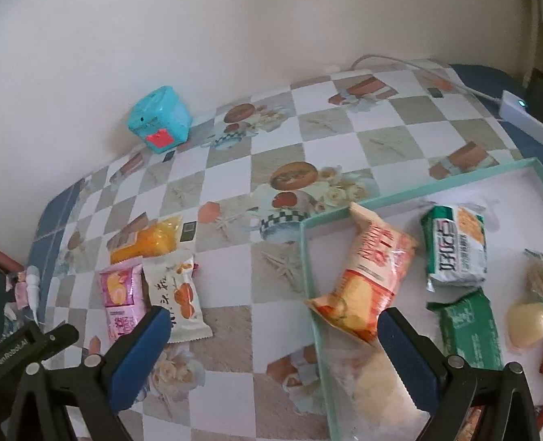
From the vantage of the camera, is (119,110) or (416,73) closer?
(416,73)

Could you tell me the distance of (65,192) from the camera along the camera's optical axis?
50.7 cm

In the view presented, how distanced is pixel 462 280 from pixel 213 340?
21.4cm

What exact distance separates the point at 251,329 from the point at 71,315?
317mm

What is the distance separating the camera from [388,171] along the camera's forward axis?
0.23 meters

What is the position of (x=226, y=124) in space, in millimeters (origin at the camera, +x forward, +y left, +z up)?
(367, 70, 151)

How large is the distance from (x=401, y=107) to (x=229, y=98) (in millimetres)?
276

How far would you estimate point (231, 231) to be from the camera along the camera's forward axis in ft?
0.85

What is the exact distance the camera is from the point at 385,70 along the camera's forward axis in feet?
1.03

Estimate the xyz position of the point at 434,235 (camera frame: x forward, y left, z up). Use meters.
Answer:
(0.161, -0.124, -0.010)

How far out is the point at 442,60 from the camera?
305mm

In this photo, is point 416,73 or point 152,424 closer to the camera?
point 152,424

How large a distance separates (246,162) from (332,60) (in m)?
0.23

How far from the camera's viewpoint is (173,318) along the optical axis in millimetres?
202

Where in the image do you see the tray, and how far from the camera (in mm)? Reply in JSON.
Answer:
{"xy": [309, 269], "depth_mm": 193}

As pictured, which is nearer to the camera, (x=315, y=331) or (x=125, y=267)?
(x=315, y=331)

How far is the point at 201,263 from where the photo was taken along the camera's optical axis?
25.0cm

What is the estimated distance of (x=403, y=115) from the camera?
0.27m
